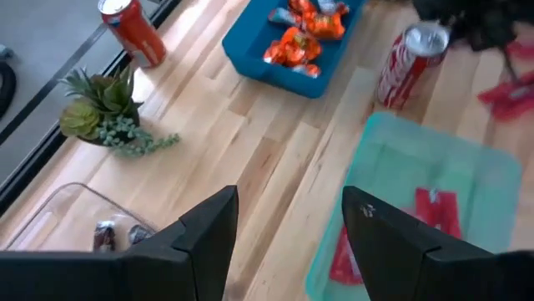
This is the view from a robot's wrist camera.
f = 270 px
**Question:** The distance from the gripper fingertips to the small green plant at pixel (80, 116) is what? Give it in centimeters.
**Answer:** I estimate 41.7 cm.

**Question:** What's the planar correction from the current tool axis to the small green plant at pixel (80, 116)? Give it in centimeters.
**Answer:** It's 29.2 cm left and 3.0 cm down.

